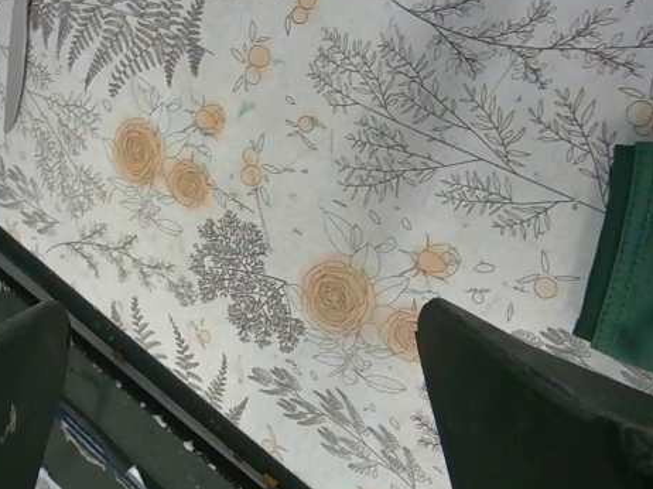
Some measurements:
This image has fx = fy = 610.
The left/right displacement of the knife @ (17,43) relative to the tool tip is 6.0 in left.
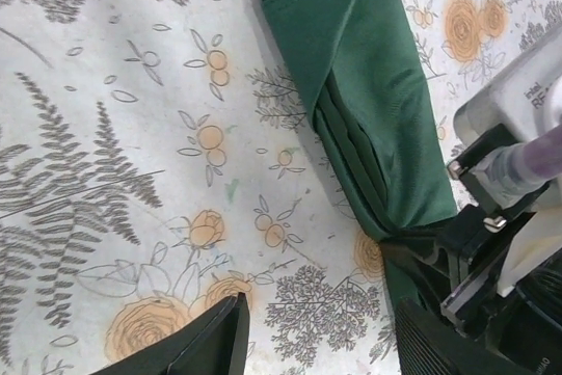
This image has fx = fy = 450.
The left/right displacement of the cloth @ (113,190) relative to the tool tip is 3.5 in left.
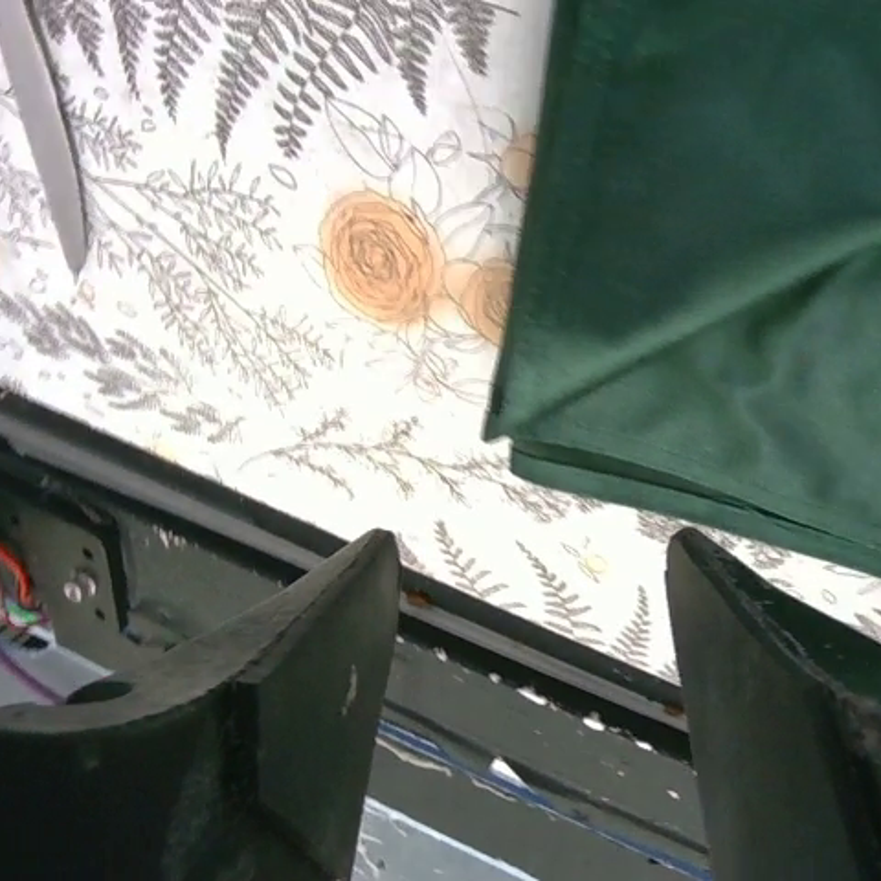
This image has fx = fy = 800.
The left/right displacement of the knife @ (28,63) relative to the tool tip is 6.0 in left.
